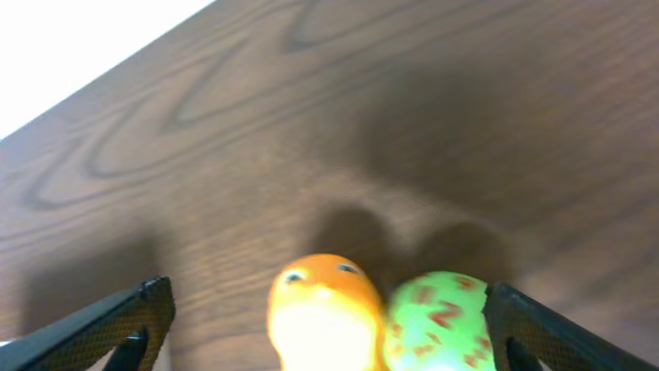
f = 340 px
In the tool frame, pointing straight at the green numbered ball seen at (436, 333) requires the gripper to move down.
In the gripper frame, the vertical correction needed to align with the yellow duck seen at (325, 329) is 55 mm down.
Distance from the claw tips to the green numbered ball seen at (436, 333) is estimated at 68 mm.
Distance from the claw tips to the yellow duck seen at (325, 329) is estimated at 69 mm.
